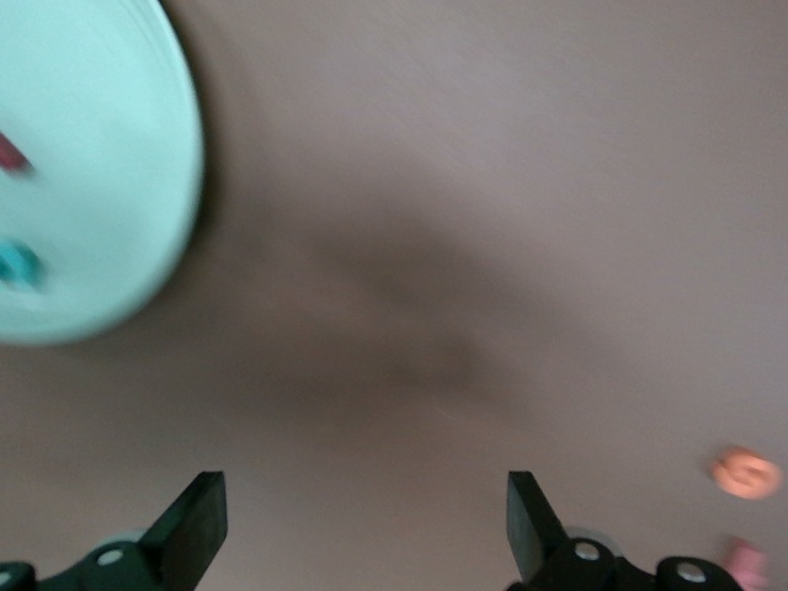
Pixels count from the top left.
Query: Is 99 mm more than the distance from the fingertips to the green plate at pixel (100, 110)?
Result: no
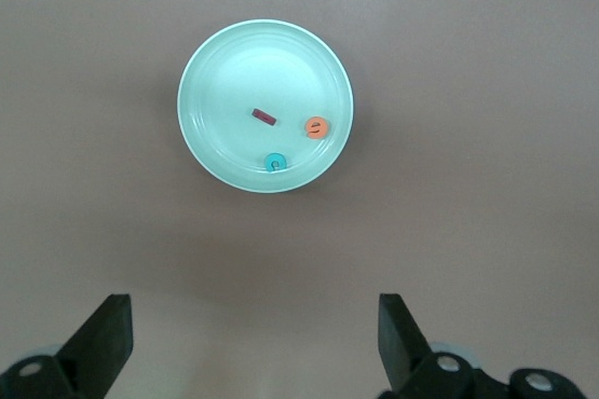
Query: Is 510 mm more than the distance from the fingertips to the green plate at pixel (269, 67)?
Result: yes
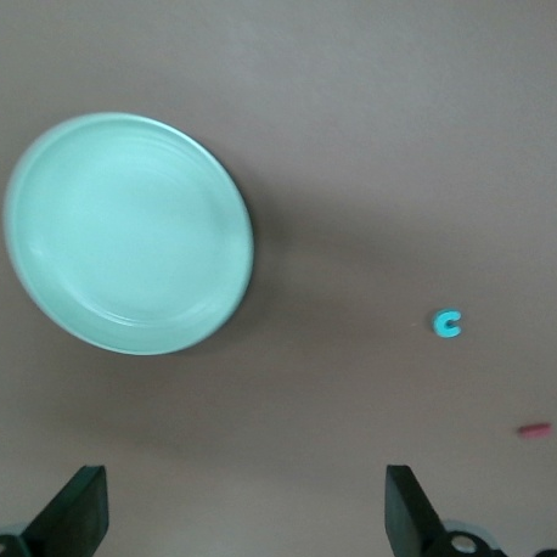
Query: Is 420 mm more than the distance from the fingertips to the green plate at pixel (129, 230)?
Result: yes
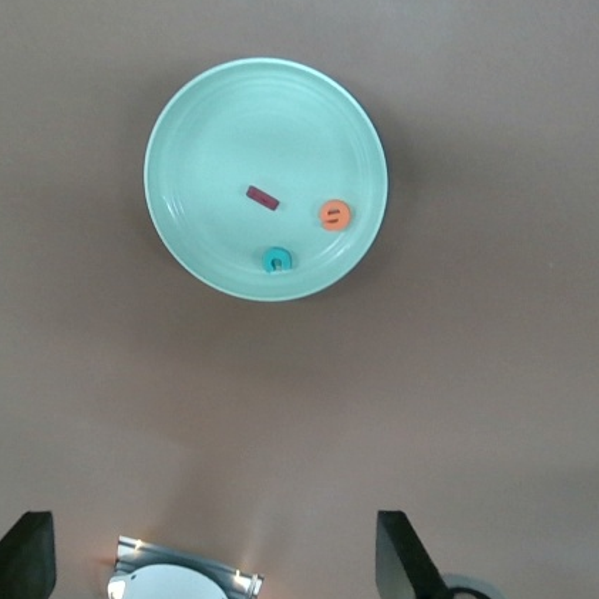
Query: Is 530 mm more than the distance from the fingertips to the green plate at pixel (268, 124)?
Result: yes
